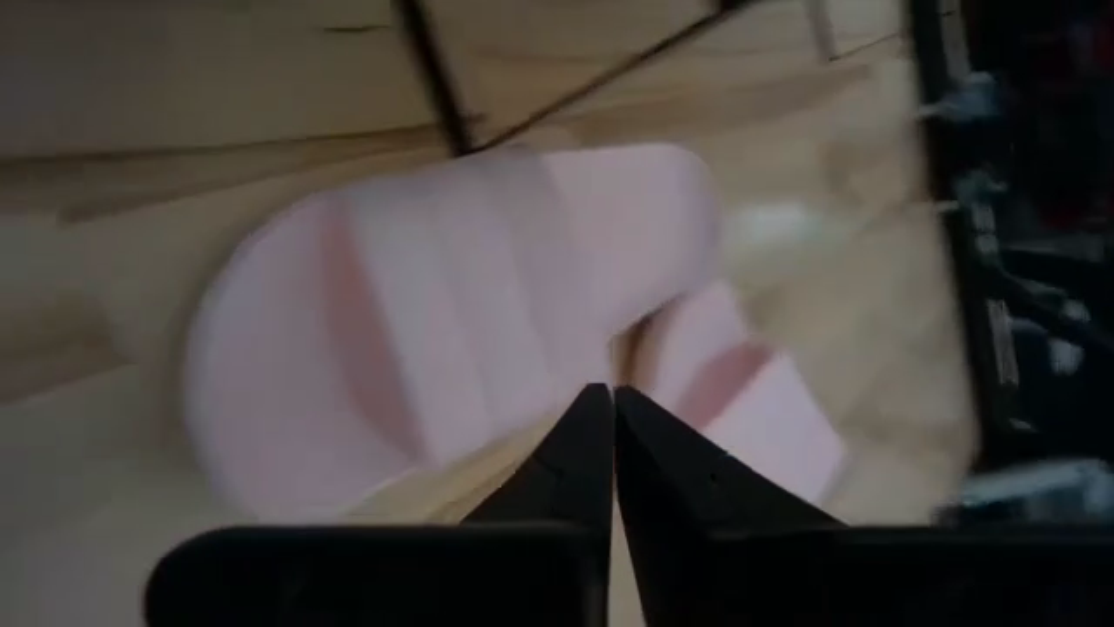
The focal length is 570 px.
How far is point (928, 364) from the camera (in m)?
0.600
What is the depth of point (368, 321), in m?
0.182
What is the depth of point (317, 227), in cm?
20.1
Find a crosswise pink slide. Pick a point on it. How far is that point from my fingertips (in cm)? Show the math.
Where the fingertips would meet: pixel (613, 417), depth ≈ 11.0 cm
Crosswise pink slide: pixel (453, 331), depth ≈ 18.2 cm
Forward = object depth − fingertip depth = 18.2 − 11.0 = 7.2 cm
Right of the fingertips ≈ -4.5 cm
Down from the fingertips ≈ -1.5 cm
Straight-line distance = √(forward² + right² + down²) = √(7.2² + (-4.5)² + (-1.5)²) = 8.6 cm
